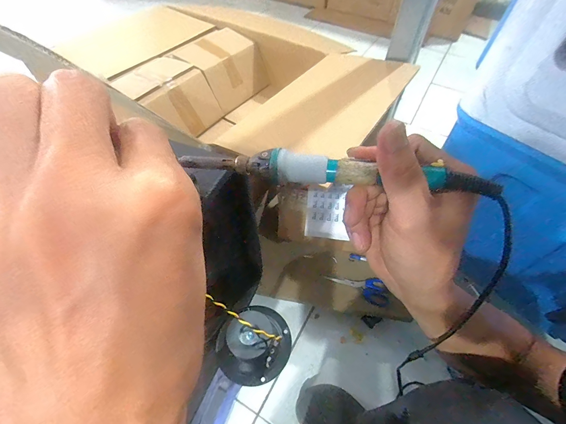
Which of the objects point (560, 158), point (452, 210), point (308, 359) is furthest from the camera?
point (308, 359)

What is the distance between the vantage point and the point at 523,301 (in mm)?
610

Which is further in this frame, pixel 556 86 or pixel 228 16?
pixel 228 16

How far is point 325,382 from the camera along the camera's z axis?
651 mm

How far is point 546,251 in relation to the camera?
0.528 m

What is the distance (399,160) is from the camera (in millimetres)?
162

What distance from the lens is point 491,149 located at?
488 mm

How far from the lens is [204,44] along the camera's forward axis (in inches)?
30.02

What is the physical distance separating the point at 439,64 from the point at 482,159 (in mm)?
1472

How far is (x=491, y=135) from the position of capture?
472 millimetres

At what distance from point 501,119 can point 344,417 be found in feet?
2.089

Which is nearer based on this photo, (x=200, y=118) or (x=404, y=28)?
(x=404, y=28)

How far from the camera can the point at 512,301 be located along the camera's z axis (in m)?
0.628

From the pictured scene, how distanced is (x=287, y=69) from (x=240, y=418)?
854 mm

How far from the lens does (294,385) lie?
64.5 cm

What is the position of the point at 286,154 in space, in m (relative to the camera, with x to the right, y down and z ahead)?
(0.002, -0.037, 0.190)

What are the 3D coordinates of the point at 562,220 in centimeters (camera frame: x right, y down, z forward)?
(46.2, 1.4, 48.0)

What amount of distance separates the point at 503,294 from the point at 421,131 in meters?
0.893

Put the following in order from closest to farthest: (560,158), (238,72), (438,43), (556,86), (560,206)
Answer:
(556,86) < (560,158) < (560,206) < (238,72) < (438,43)

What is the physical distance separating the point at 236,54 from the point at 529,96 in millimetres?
619

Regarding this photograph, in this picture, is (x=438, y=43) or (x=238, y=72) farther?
(x=438, y=43)

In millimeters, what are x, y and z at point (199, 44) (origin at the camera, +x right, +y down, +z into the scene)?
(-220, -443, 767)
